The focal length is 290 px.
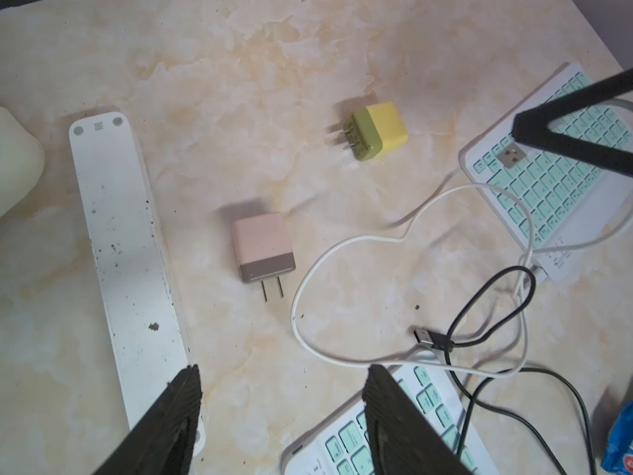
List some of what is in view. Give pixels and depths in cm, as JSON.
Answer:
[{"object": "power strip", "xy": [128, 239], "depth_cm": 18.2}]

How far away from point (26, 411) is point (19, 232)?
0.363 feet

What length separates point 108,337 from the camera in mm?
192

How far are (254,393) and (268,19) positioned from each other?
32.2cm

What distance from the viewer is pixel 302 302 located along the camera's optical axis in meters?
0.24

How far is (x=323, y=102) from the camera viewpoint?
286mm

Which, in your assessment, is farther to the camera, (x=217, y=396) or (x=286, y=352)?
(x=286, y=352)

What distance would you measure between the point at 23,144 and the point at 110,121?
0.06m

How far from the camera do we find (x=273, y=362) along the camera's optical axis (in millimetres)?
228

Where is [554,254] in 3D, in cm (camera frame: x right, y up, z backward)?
(23.8, -1.4, -33.5)

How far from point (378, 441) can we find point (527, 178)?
0.35m

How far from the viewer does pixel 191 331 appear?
21.1cm

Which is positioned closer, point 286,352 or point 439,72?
point 286,352

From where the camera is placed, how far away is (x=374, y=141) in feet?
0.87

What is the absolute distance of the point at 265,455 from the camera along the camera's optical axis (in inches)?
8.45

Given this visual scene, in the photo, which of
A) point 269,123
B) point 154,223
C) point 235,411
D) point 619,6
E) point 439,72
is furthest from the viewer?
point 619,6

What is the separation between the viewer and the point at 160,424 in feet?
0.22

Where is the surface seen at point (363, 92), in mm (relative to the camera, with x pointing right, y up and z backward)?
(46, 141, -304)
